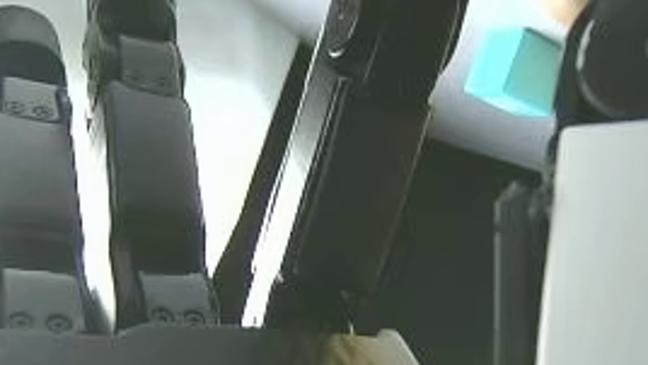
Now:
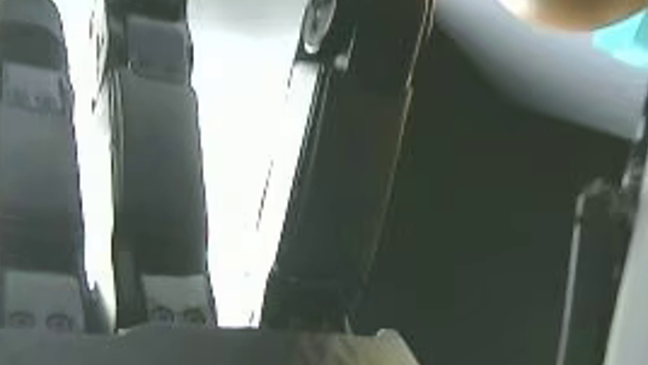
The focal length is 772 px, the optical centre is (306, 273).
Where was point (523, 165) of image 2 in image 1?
[426, 198]
